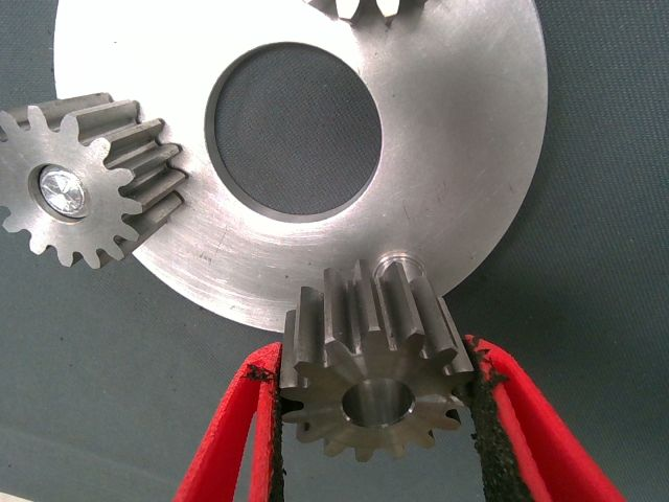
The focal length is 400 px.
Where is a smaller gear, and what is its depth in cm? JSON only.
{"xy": [89, 182], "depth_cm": 9.4}
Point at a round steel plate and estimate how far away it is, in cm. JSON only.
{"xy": [454, 75], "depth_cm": 10.4}
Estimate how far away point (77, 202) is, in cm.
9.7
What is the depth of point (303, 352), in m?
0.08
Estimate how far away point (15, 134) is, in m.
0.09
